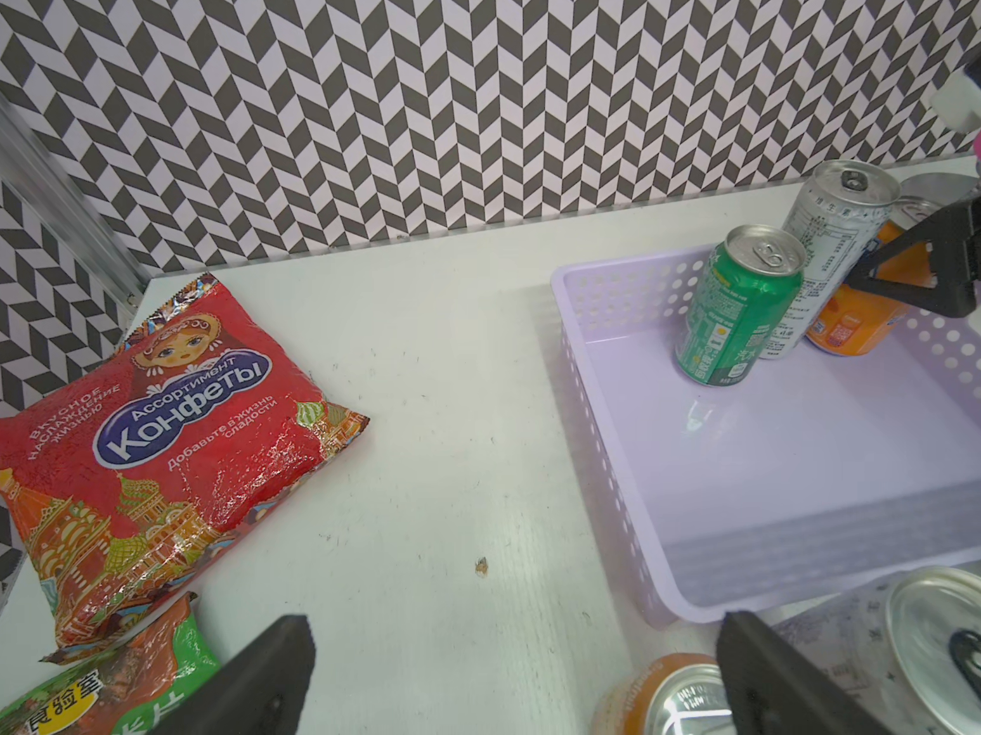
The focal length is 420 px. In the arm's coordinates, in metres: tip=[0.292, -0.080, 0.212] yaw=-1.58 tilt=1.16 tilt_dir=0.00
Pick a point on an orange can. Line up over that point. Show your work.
Orange can: at (857, 319)
Spot straight below the gripper: (508, 709)
Error right in the picture: about 0.299 m
Error up in the picture: about 0.243 m
Picture right, in the arm's axes = (cos(yaw), sin(yaw)) = (cos(-1.58), sin(-1.58)) = (-0.009, -1.000)
Picture up, in the arm's axes = (-sin(yaw), cos(yaw)) = (1.000, -0.009)
Move = error right * picture right + error up * picture up = 0.299 * (-0.009, -1.000) + 0.243 * (1.000, -0.009) = (0.240, -0.301) m
New position = tip + move = (0.292, -0.080) + (0.240, -0.301) = (0.532, -0.381) m
Distance to move = sqrt(0.240^2 + (-0.301)^2) = 0.385 m
Lined up already (within 0.02 m)? 0.385 >= 0.02, so no
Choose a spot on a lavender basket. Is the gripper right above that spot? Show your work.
Lavender basket: at (836, 472)
Spot straight below the gripper: (508, 709)
Error right in the picture: about 0.256 m
Error up in the picture: about 0.137 m
Picture right, in the arm's axes = (cos(yaw), sin(yaw)) = (cos(-1.58), sin(-1.58)) = (-0.009, -1.000)
Picture up, in the arm's axes = (-sin(yaw), cos(yaw)) = (1.000, -0.009)
Move = error right * picture right + error up * picture up = 0.256 * (-0.009, -1.000) + 0.137 * (1.000, -0.009) = (0.135, -0.257) m
New position = tip + move = (0.292, -0.080) + (0.135, -0.257) = (0.427, -0.337) m
Distance to move = sqrt(0.135^2 + (-0.257)^2) = 0.290 m
Lined up (within 0.02 m)? 0.290 >= 0.02, so no
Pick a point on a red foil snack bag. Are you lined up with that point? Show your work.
Red foil snack bag: at (155, 456)
Spot straight below the gripper: (508, 709)
Error right in the picture: about -0.257 m
Error up in the picture: about 0.142 m
Picture right, in the arm's axes = (cos(yaw), sin(yaw)) = (cos(-1.58), sin(-1.58)) = (-0.009, -1.000)
Picture up, in the arm's axes = (-sin(yaw), cos(yaw)) = (1.000, -0.009)
Move = error right * picture right + error up * picture up = -0.257 * (-0.009, -1.000) + 0.142 * (1.000, -0.009) = (0.144, 0.256) m
New position = tip + move = (0.292, -0.080) + (0.144, 0.256) = (0.436, 0.176) m
Distance to move = sqrt(0.144^2 + 0.256^2) = 0.294 m
Lined up (within 0.02 m)? 0.294 >= 0.02, so no
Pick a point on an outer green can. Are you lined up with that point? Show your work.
Outer green can: at (751, 279)
Spot straight below the gripper: (508, 709)
Error right in the picture: about 0.175 m
Error up in the picture: about 0.216 m
Picture right, in the arm's axes = (cos(yaw), sin(yaw)) = (cos(-1.58), sin(-1.58)) = (-0.009, -1.000)
Picture up, in the arm's axes = (-sin(yaw), cos(yaw)) = (1.000, -0.009)
Move = error right * picture right + error up * picture up = 0.175 * (-0.009, -1.000) + 0.216 * (1.000, -0.009) = (0.214, -0.177) m
New position = tip + move = (0.292, -0.080) + (0.214, -0.177) = (0.506, -0.257) m
Distance to move = sqrt(0.214^2 + (-0.177)^2) = 0.278 m
Lined up (within 0.02 m)? 0.278 >= 0.02, so no
